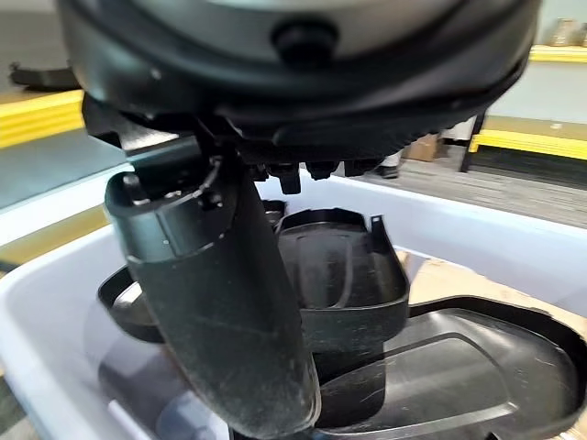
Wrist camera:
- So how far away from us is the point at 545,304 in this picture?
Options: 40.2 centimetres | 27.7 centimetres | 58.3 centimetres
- 27.7 centimetres
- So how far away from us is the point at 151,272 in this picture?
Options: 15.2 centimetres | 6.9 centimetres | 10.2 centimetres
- 6.9 centimetres
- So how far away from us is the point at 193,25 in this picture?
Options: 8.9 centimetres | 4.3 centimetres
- 4.3 centimetres
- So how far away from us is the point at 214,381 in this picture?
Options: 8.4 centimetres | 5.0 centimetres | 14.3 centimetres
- 8.4 centimetres
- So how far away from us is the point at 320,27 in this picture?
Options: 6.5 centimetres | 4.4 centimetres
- 4.4 centimetres
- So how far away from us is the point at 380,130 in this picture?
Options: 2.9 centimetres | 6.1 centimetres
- 6.1 centimetres
